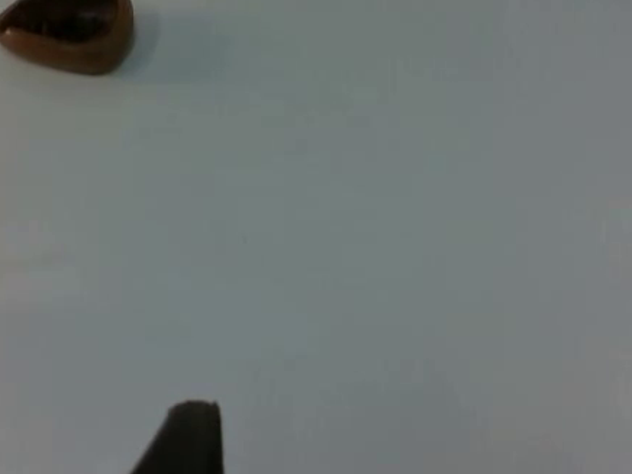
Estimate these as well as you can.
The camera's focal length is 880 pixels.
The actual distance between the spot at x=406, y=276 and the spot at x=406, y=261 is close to 0.4 in.
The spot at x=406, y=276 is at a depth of 18.8 in.
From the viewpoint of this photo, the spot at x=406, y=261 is 19.1 in away.
